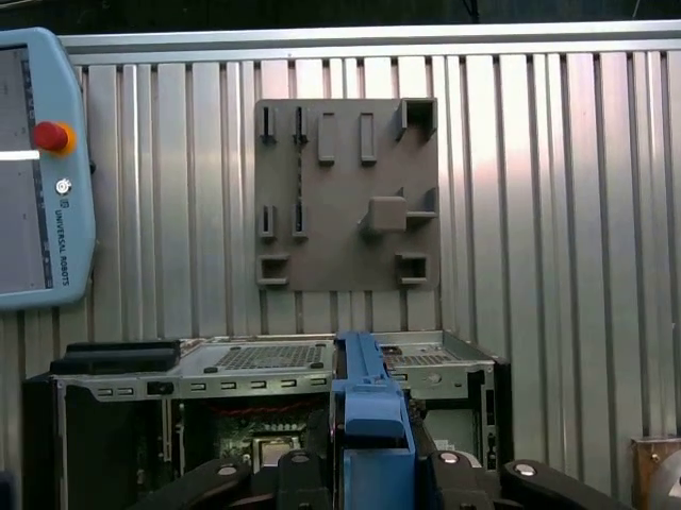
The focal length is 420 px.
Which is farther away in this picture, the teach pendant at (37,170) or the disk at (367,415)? teach pendant
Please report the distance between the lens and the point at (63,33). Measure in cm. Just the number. 128.9
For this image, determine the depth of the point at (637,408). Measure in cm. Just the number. 48.4
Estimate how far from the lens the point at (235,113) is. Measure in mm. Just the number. 480
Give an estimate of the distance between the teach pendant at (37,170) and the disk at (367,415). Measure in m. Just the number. 0.477
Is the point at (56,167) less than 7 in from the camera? no
